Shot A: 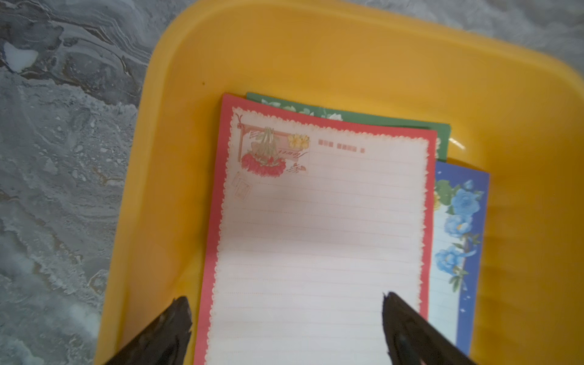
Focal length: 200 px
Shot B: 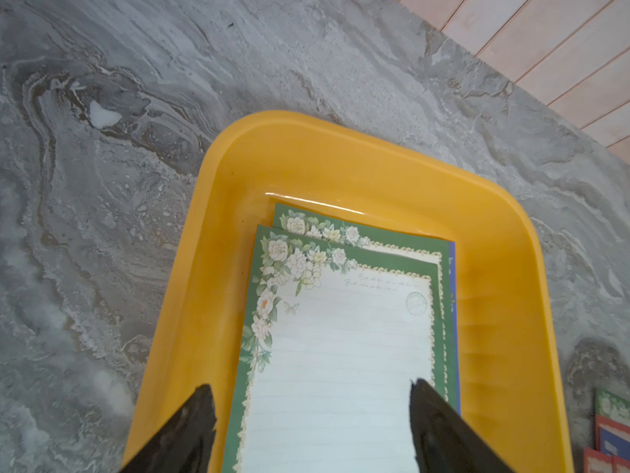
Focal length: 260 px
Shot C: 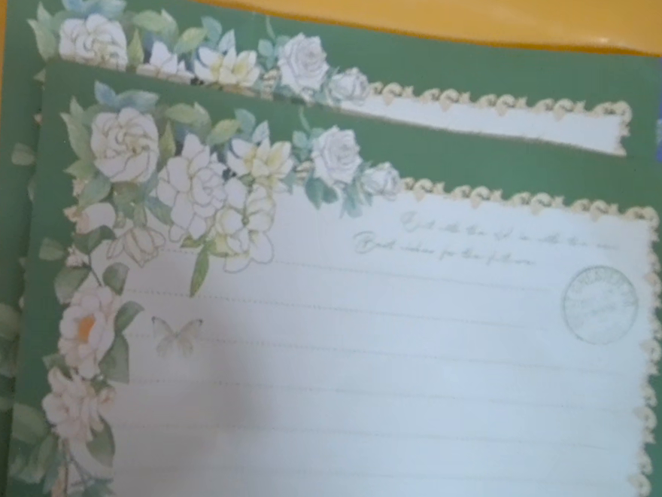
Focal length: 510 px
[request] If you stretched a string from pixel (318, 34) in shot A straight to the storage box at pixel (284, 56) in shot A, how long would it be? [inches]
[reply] 0.9in
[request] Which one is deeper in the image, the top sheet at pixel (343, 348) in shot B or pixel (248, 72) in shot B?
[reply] Pixel (248, 72) in shot B
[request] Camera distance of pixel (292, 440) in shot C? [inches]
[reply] 4.7in
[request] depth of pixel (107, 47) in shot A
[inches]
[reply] 5.8in
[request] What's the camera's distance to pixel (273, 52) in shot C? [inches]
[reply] 4.5in
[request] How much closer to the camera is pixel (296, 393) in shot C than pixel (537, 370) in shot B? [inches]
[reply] 2.3in
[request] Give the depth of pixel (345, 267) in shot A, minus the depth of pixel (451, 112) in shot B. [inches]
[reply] -6.4in
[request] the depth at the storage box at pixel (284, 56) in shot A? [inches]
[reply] 4.7in
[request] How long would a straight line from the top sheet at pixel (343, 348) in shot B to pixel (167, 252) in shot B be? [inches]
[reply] 5.6in
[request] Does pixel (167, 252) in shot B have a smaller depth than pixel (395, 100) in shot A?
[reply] No
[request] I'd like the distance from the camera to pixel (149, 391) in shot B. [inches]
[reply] 4.4in
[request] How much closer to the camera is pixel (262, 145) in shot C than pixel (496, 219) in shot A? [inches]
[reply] 1.8in
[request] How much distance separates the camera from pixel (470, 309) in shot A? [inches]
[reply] 6.4in
